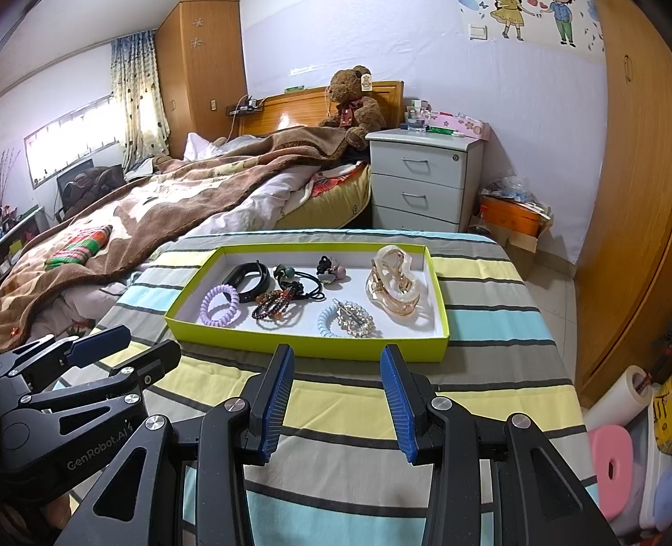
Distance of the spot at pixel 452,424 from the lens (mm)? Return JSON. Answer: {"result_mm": 64}
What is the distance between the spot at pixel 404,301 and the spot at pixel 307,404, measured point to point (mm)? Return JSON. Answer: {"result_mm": 126}
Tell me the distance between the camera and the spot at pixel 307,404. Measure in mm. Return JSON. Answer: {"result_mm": 200}
